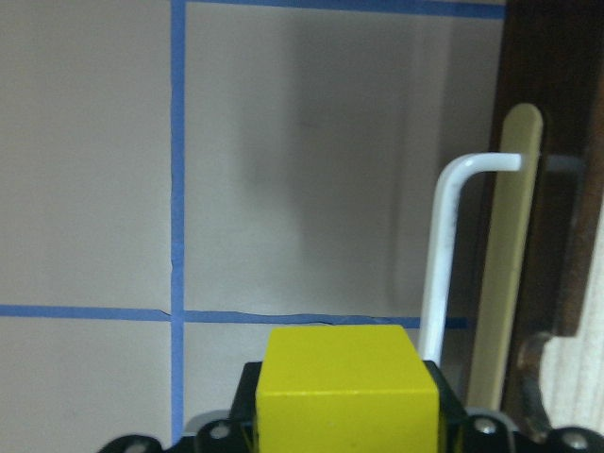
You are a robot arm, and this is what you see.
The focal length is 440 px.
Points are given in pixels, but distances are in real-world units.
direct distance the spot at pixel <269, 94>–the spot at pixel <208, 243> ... 5 inches
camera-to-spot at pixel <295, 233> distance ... 13 inches
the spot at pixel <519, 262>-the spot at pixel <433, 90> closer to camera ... The spot at pixel <519, 262>
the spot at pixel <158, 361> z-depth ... 14 inches
